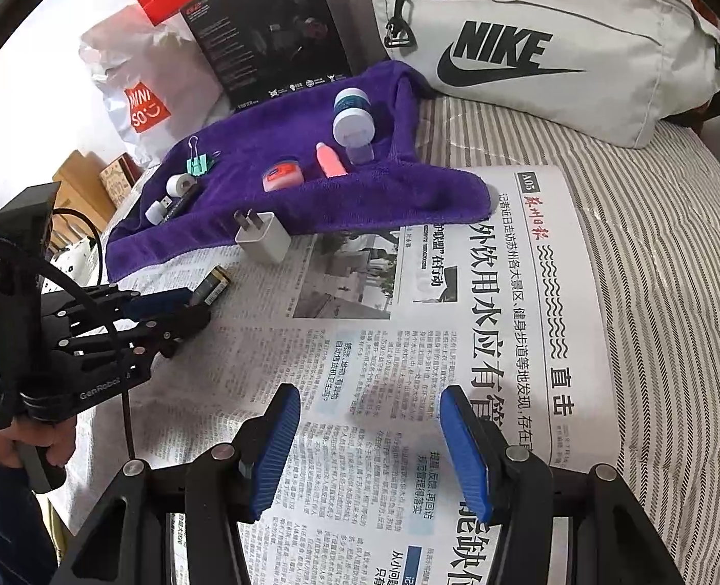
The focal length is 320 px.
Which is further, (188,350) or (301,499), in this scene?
(188,350)

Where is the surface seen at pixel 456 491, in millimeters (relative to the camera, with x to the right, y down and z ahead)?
(41, 84, 110)

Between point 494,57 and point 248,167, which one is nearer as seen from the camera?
point 494,57

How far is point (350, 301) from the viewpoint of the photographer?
18.3 cm

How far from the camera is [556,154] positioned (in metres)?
0.21

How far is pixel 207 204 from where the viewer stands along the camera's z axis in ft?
0.96

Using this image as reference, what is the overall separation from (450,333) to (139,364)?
0.545 ft

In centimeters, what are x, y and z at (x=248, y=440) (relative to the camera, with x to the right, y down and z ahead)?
(-3.2, 4.2, 8.0)

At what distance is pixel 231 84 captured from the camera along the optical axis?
1.294 ft

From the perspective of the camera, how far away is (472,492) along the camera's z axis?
69 mm

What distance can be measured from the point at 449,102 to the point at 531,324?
263mm

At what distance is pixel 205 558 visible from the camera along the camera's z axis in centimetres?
3.9

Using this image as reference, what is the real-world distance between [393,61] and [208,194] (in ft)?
0.81

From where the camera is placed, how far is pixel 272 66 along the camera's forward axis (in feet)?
1.20

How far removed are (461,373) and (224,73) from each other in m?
0.52

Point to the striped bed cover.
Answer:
(672,270)

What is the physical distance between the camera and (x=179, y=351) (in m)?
0.20

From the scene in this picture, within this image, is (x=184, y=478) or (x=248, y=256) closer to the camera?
(x=184, y=478)
